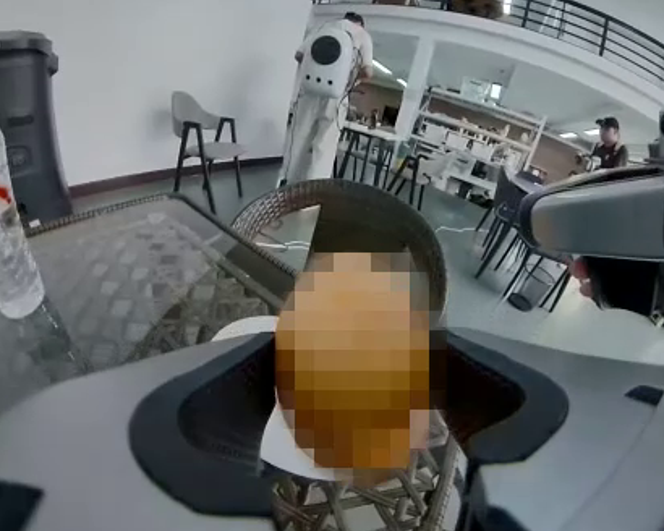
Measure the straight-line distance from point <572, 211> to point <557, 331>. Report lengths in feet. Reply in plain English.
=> Just about 6.3 feet.
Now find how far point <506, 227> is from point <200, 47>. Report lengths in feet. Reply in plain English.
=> 8.8 feet
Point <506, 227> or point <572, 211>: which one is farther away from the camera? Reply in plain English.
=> Point <506, 227> is the more distant one.
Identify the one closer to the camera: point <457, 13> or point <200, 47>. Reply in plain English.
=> Point <200, 47>, it seems.
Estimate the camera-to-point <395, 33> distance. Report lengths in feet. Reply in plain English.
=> Approximately 8.5 feet.
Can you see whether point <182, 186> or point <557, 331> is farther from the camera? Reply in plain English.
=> Point <182, 186> is more distant.
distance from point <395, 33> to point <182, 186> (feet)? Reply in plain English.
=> Somewhere around 12.1 feet.
